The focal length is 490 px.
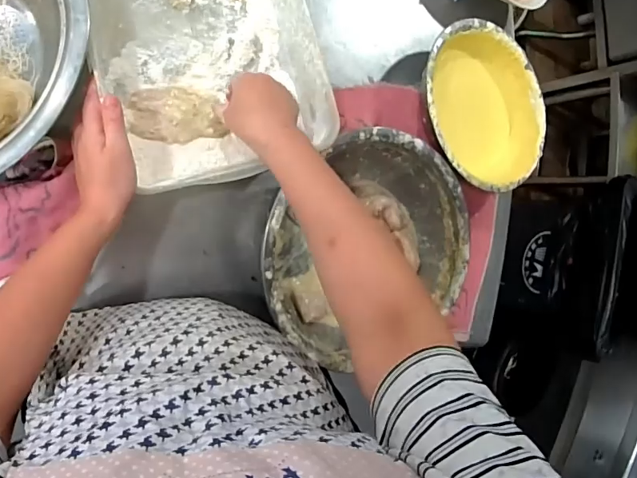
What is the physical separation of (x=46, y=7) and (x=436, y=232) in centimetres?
57.8

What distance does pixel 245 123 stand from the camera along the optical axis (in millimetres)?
469

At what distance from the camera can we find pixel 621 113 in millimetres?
1301

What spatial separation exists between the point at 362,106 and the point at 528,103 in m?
0.285

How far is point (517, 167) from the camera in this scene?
70.6cm

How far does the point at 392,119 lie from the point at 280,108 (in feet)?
0.841

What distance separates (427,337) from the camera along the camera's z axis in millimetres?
384

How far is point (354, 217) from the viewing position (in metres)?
0.421

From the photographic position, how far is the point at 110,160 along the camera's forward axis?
0.412 metres

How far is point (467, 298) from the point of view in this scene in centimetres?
77.0

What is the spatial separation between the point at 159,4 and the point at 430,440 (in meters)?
0.544

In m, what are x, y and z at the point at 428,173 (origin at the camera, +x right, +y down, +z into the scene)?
(0.144, -0.079, 0.618)

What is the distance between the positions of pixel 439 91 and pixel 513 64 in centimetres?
14.7

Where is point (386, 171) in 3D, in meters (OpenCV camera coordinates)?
(0.091, -0.087, 0.645)

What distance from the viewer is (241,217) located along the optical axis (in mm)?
686

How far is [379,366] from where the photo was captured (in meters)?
0.386

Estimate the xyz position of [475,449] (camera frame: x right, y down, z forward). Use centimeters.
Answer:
(10.2, 12.5, 26.9)
